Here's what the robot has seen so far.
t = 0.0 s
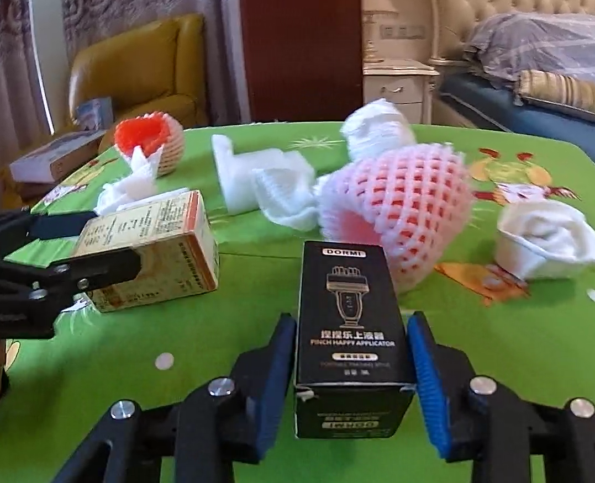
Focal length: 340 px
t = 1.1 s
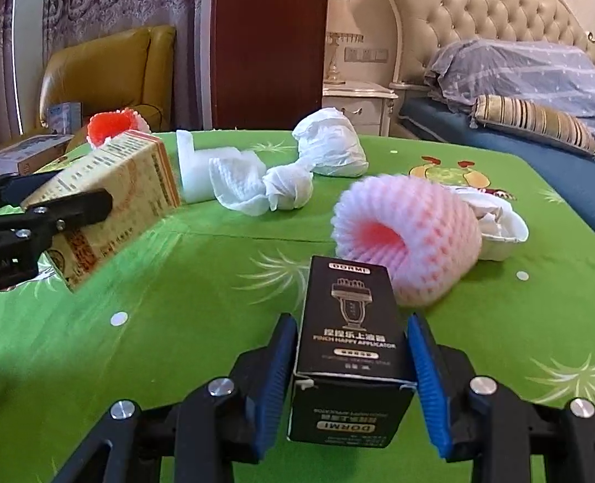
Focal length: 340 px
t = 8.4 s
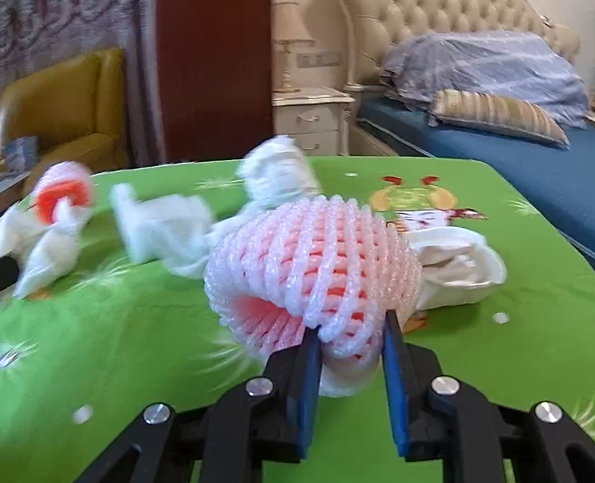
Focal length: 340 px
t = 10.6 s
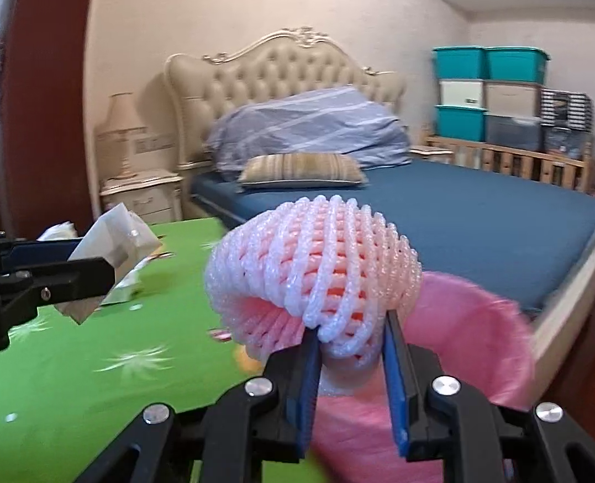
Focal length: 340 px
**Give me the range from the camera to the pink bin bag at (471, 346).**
Roughly 31.9 cm from the viewpoint.

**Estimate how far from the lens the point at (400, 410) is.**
It's 7.0 cm away.

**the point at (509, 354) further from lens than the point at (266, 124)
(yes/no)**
no

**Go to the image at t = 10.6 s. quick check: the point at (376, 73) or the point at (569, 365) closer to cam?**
The nearer one is the point at (569, 365).

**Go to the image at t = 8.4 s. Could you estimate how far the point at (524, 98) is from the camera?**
That's 134.8 cm.

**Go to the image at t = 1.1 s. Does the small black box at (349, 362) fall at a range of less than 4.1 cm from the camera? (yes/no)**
no

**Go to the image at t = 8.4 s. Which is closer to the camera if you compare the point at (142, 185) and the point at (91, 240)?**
Should be the point at (91, 240).

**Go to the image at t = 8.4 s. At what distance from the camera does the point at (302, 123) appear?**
About 160.0 cm from the camera.

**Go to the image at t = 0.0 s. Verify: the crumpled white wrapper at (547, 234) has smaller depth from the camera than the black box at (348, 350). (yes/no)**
no

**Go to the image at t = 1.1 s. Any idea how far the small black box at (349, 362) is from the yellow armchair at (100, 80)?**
181.6 cm

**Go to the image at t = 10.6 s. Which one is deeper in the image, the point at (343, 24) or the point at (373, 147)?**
The point at (343, 24) is the more distant one.

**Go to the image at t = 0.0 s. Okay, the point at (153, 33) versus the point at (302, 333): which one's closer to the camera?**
The point at (302, 333).

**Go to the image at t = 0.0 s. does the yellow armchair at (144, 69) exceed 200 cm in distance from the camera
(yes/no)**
no

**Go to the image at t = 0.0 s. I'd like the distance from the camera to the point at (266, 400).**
I'd estimate 7.7 cm.

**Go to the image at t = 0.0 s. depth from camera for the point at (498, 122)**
It's 111.5 cm away.

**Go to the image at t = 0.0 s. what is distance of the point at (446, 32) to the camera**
Its depth is about 149.5 cm.

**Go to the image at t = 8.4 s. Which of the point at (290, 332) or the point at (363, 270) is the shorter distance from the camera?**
The point at (363, 270) is closer.

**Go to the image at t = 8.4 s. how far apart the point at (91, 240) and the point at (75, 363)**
That's roughly 17.8 cm.

